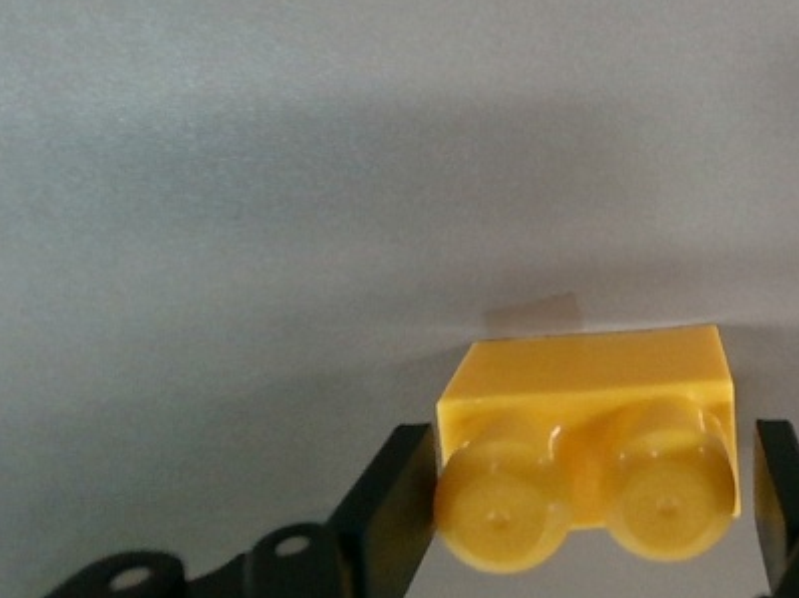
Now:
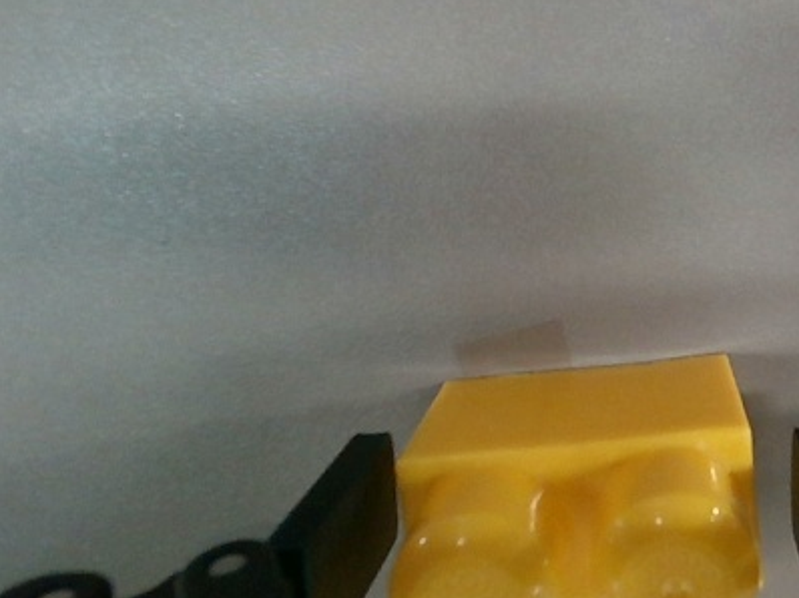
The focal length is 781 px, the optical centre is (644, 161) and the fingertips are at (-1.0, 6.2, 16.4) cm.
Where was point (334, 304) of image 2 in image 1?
[380, 274]
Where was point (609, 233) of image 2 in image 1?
[618, 219]
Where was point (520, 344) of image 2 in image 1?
[540, 311]
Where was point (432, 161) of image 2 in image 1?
[467, 153]
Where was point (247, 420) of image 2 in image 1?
[304, 372]
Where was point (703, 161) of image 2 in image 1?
[700, 158]
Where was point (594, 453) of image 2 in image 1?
[601, 399]
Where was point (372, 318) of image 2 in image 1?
[413, 286]
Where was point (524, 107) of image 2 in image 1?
[548, 108]
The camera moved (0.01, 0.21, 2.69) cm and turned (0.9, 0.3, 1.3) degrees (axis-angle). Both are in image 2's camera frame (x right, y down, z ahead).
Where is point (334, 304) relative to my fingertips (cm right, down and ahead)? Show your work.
In image 1: (380, 274)
Lens distortion: small
Corrected for the turn = (380, 274) rotated by (-0.9, -0.3, -1.3) degrees = (378, 293)
Shift in x = 378 - 334 = 44 px
Pixels from centre = 378 - 644 = -266 px
Depth = (focal length * move right - pixels from centre * move ahead) / shift = (781 * 0.01 - (-266) * 2.69) / 44 = (7.81 - (-715.54)) / 44 = 723.35 / 44 = 16.4 cm
Right of the camera = (x - centre x) * depth / focal length = (334 - 644) * 16.4 / 781 = -6.5 cm
Down from the camera = (y - centre y) * depth / focal length = (304 - 161) * 16.4 / 781 = 3.0 cm
From the fingertips = (right, down, depth) - fingertips = (-6.5, 3.0, 16.4) - (-1.0, 6.2, 16.4) = (-5.5, -3.2, 0.0) cm
Would closing now pinch that exact spot? no
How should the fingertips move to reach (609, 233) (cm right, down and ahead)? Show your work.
In image 1: (618, 219)
Lens distortion: small
Corrected for the turn = (618, 219) rotated by (-0.9, -0.3, -1.3) degrees = (615, 232)
Shift in x = 615 - 609 = 6 px, too small to triangulate
Depth by eye: about 16.7 cm
Right of the camera = (x - centre x) * depth / focal length = (609 - 644) * 16.7 / 781 = -0.7 cm
Down from the camera = (y - centre y) * depth / focal length = (233 - 161) * 16.7 / 781 = 1.5 cm
From the fingertips = (right, down, depth) - fingertips = (-0.7, 1.5, 16.7) - (-1.0, 6.2, 16.4) = (0.3, -4.7, 0.3) cm
Would closing now pinch that exact spot? no
